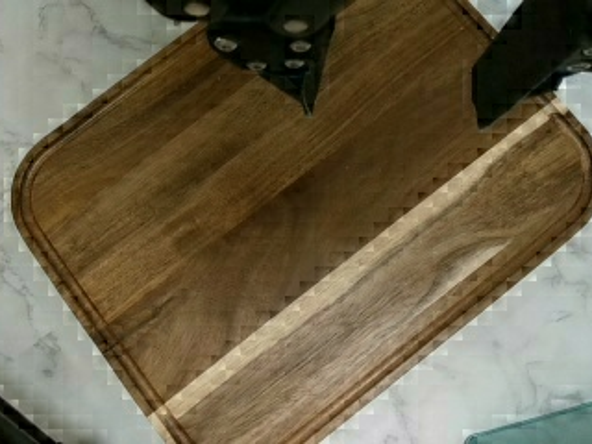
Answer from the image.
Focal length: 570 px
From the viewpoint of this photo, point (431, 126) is 44.8 cm away.
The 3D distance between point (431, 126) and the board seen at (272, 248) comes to 15.7 cm.
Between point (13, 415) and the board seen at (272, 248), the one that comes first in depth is point (13, 415).
